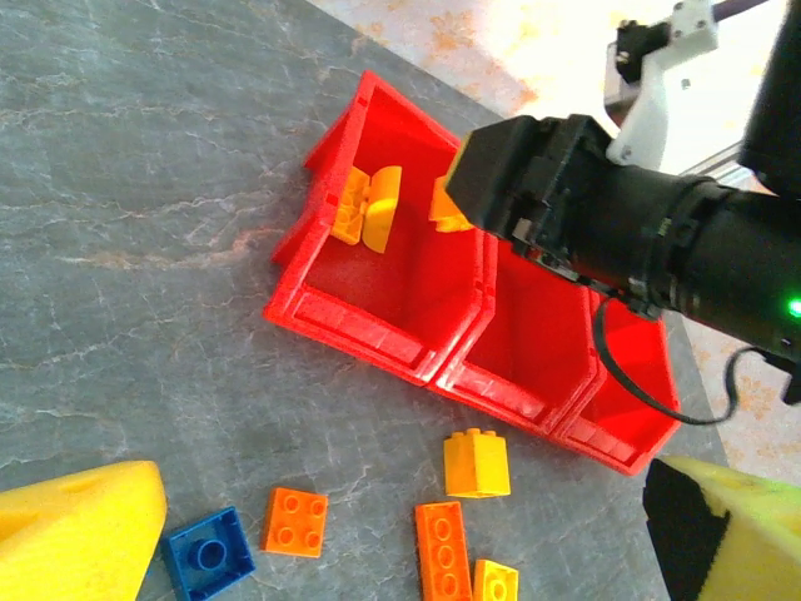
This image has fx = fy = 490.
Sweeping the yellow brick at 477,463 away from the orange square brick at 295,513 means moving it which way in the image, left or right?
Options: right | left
right
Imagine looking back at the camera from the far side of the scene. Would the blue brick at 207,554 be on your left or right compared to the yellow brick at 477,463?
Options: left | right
right
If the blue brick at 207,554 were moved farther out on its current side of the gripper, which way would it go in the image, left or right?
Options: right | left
left
